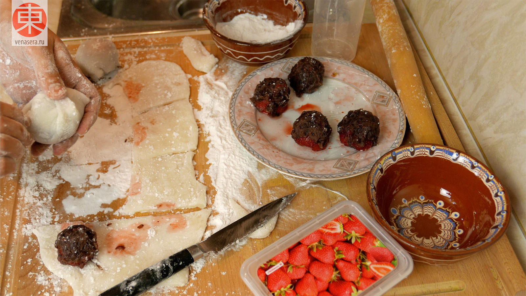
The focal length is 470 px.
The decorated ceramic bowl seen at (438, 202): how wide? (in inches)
6 in
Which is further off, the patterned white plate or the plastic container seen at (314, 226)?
the patterned white plate
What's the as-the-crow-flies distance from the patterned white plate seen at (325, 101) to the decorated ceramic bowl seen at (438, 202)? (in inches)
8 in
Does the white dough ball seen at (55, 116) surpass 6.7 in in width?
nope
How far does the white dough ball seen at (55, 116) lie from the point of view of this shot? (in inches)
20 in
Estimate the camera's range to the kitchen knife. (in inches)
19 in
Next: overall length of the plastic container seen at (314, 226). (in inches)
6 in
